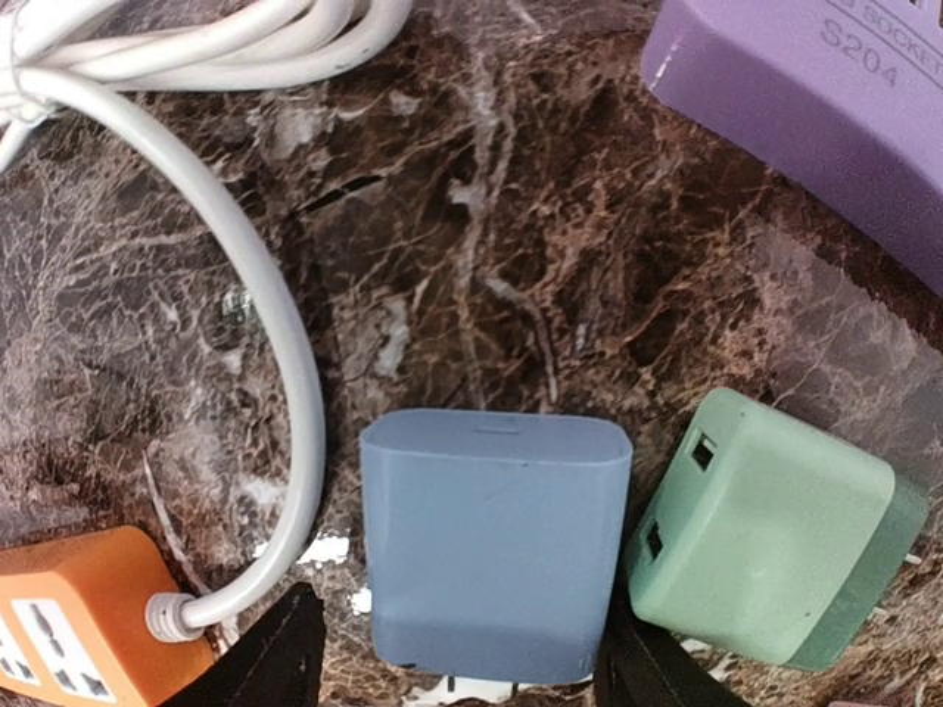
**Question:** which direction should the robot hand go, and how much, to face the purple power strip at x=825, y=103 straight on
Answer in a sentence.
**Answer:** Go 0.051 meters right and 0.097 meters up.

**Question:** Which is nearer to the fingertips of the gripper, the green plug at x=766, y=532 or the blue plug at x=494, y=547? Answer in a sentence.
**Answer:** The blue plug, it's closer.

**Question:** What's the distance to the purple power strip at x=825, y=103 from the camera position? Answer in a sentence.
**Answer:** The depth is 0.052 meters.

